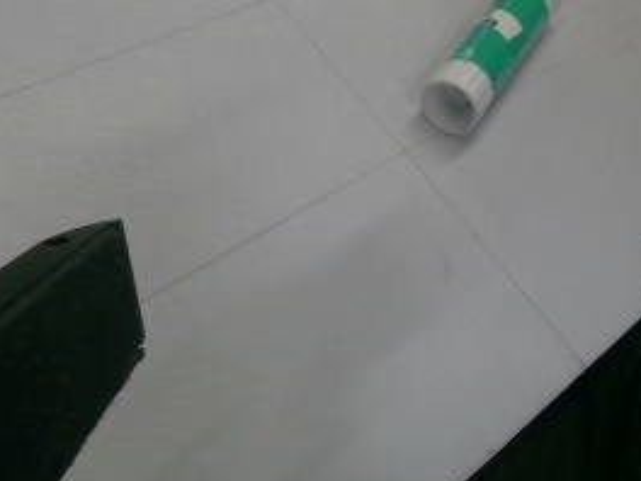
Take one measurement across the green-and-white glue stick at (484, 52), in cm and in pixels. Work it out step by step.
Physical size ≈ 2.2 cm
Edges: (466, 39), (511, 72)
Apparent size = √((511 - 466)² + (72 - 39)²) = 56 px
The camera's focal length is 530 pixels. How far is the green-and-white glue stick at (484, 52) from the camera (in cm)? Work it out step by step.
Depth = focal length · physical size / apparent size = 530 · 2.2 / 56 = 20.8 cm
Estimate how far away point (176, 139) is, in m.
0.191
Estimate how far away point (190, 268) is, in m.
0.175
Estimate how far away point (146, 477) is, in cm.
15.0
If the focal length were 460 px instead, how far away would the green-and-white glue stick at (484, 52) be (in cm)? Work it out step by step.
Depth = focal length · physical size / apparent size = 460 · 2.2 / 56 = 18.1 cm
